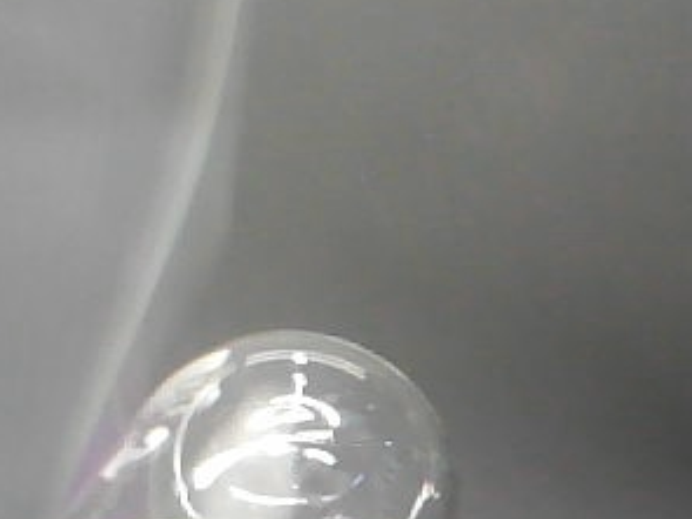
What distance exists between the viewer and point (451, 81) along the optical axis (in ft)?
1.519

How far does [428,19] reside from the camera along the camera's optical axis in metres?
0.486

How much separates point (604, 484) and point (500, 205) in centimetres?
11.6

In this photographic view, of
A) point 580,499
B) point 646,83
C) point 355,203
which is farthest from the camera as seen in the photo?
point 355,203

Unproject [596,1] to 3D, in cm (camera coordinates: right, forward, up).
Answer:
(9.7, 44.8, 10.0)

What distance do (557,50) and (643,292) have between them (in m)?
0.113

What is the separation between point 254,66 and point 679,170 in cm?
21.0

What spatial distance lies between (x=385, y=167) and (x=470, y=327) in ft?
0.276

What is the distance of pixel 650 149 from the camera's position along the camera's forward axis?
0.405m

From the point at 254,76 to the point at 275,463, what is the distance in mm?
375

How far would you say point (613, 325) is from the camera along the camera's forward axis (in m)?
0.380

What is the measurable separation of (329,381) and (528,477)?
19.7cm

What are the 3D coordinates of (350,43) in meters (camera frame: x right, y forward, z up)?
(0.003, 0.501, 0.092)

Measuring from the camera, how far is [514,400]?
0.385 metres

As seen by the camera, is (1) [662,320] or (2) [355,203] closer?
(1) [662,320]

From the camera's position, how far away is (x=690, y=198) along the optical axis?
0.389 m

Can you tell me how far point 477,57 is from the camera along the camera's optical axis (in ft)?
1.520

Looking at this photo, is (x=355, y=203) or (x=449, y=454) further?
(x=355, y=203)

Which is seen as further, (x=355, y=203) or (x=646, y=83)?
(x=355, y=203)

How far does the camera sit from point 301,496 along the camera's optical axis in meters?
0.161

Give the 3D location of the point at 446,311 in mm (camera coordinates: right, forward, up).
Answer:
(36, 413, -19)

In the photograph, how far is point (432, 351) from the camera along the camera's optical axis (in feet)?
1.340

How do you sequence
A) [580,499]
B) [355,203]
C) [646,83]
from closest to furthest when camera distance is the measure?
[580,499] < [646,83] < [355,203]
